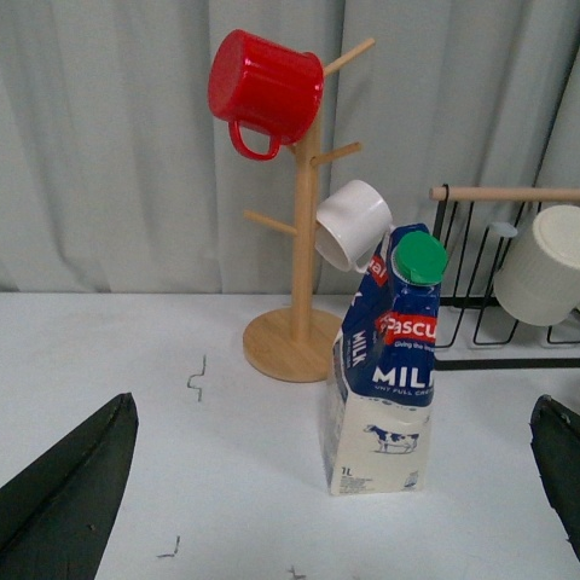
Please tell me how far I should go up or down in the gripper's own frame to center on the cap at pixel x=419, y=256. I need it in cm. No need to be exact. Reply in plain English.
The gripper's vertical error to the cap at pixel x=419, y=256, expressed in its own frame, is 5 centimetres down.
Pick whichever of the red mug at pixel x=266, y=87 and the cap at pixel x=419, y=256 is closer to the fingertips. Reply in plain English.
Should be the cap.
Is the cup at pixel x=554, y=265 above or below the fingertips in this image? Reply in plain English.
The cup at pixel x=554, y=265 appears above the fingertips in the image.
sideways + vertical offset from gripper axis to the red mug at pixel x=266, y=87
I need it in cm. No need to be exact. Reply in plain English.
The gripper should go 2 centimetres left and 3 centimetres up.
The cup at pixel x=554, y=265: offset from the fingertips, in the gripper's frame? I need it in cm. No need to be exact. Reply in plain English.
In gripper coordinates, the offset from the fingertips to the cup at pixel x=554, y=265 is 23 centimetres right, 11 centimetres down and 30 centimetres forward.
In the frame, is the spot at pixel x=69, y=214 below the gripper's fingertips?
No.
